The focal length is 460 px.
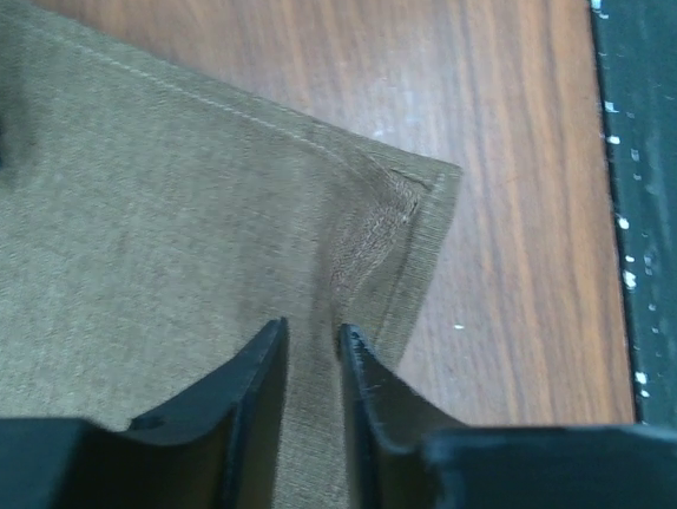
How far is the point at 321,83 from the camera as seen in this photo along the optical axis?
181 millimetres

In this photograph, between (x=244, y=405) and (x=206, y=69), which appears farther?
(x=206, y=69)

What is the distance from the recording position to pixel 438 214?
185mm

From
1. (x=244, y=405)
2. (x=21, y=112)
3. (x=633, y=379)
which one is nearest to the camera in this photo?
(x=244, y=405)

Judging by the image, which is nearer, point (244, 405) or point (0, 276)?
point (244, 405)

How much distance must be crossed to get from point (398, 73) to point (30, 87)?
140mm

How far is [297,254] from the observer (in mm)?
179

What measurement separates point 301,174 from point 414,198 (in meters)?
0.046

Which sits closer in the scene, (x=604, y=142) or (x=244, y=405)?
(x=244, y=405)

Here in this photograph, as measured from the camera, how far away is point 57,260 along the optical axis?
6.79 inches

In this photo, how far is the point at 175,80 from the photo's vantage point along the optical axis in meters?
0.174

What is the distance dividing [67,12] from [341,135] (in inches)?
4.50

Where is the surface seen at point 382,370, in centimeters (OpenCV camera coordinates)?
(1.0, 2.7, 10.6)

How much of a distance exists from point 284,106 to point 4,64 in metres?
0.105

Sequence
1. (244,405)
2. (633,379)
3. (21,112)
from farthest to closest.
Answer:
(633,379), (21,112), (244,405)

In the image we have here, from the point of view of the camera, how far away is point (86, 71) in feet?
0.560

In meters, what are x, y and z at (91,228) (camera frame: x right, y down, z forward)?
(-0.094, -0.010, 0.173)

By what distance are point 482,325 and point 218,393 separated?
5.09 inches

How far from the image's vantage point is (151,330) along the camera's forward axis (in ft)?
0.575

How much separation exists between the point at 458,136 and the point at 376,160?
0.113 feet

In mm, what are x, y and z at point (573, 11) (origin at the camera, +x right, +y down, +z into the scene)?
(96, -99, 187)

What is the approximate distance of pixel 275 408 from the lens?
0.267ft

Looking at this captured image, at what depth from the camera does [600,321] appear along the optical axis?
19.1cm
